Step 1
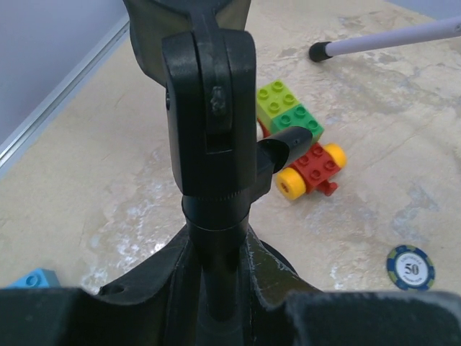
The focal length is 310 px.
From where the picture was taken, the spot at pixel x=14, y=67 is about 0.309m away.
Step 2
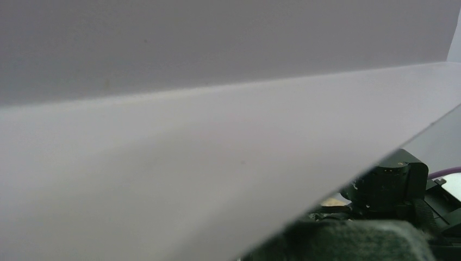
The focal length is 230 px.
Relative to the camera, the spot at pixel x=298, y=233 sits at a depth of 0.032m.
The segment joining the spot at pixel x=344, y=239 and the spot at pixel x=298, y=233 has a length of 0.006m.
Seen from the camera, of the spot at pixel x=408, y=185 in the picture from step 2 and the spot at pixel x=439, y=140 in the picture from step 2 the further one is the spot at pixel x=439, y=140 in the picture from step 2.
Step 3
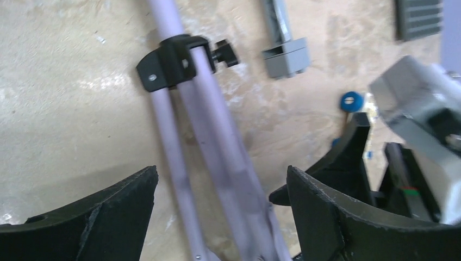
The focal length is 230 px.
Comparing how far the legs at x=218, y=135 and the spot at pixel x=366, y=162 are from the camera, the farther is the spot at pixel x=366, y=162.
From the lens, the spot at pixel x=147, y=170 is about 0.132m away.
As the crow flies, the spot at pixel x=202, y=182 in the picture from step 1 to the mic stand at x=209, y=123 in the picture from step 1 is 0.018m.
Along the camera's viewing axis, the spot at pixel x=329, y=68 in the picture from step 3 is 0.304m out.
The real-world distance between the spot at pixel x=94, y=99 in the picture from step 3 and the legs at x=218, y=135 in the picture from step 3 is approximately 0.093m.
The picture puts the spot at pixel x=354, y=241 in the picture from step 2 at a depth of 0.032m.
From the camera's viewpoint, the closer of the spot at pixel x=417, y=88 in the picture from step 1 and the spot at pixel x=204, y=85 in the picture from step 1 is the spot at pixel x=204, y=85 in the picture from step 1.
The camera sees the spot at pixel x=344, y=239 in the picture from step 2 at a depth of 0.032m.
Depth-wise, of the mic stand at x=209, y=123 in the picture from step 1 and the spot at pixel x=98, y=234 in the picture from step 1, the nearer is the mic stand at x=209, y=123 in the picture from step 1.
